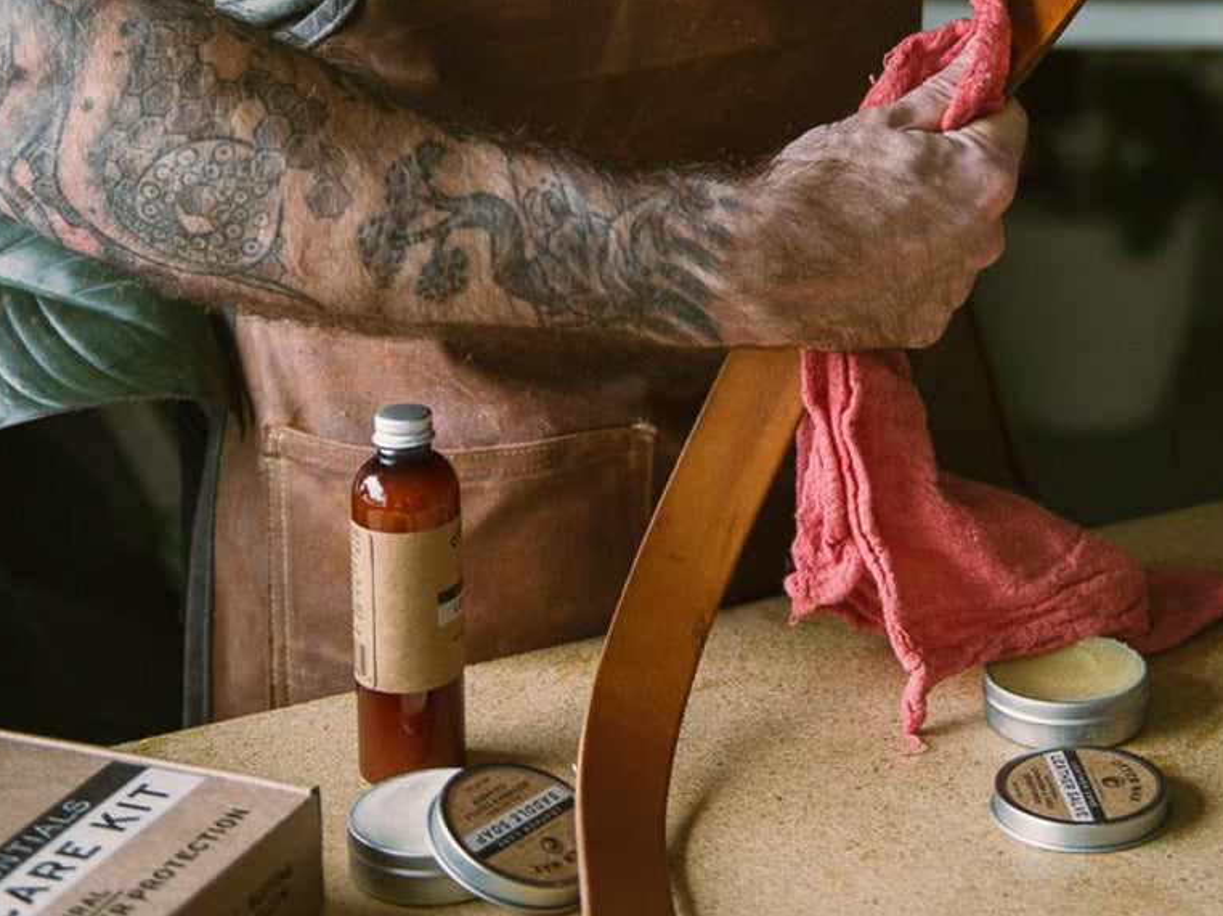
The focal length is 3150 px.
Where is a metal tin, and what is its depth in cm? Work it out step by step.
Position in the image: (1080, 798)
Endpoints: (992, 798), (1169, 799)
Size in the image = √((1169 − 992)² + (799 − 798)²) = 177 px
Real size ≈ 7.0 cm
Distance from the camera = focal length × real size ÷ size in the image = 3150 × 7.0 ÷ 177 = 124.6 cm
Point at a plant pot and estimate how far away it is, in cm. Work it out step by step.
Position in the image: (1087, 320)
Endpoints: (1042, 429), (1113, 223)
Size in the image = √((1113 − 1042)² + (429 − 223)²) = 218 px
Real size ≈ 15.6 cm
Distance from the camera = focal length × real size ÷ size in the image = 3150 × 15.6 ÷ 218 = 225.4 cm
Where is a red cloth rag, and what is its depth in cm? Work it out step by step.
Position in the image: (955, 525)
Endpoints: (891, 55), (999, 655)
Size in the image = √((999 − 891)² + (655 − 55)²) = 610 px
Real size ≈ 26.2 cm
Distance from the camera = focal length × real size ÷ size in the image = 3150 × 26.2 ÷ 610 = 135.3 cm
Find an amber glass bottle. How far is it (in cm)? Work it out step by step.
Position in the image: (406, 599)
Endpoints: (403, 405), (406, 769)
Size in the image = √((406 − 403)² + (769 − 405)²) = 364 px
Real size ≈ 14.7 cm
Distance from the camera = focal length × real size ÷ size in the image = 3150 × 14.7 ÷ 364 = 127.2 cm
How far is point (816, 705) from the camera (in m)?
1.36
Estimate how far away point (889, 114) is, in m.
1.32
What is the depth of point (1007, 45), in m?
1.32
